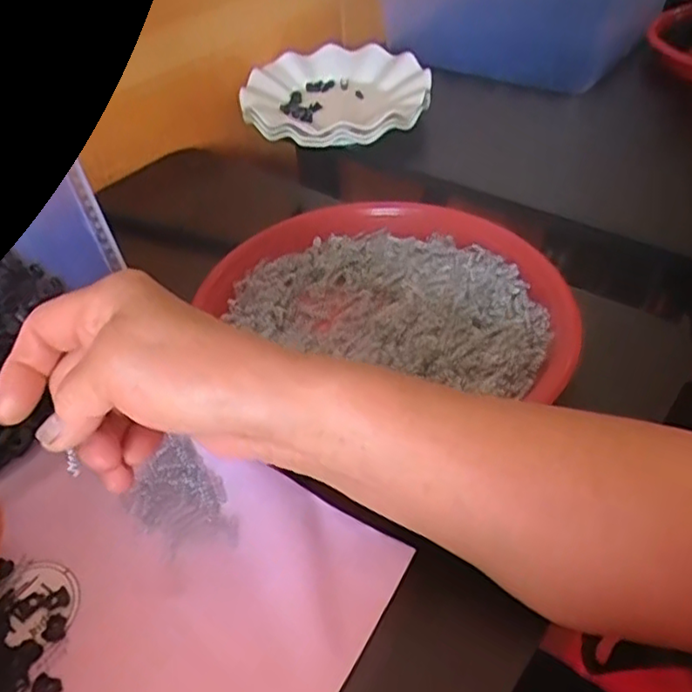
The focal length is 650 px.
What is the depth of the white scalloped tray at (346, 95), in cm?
64.6
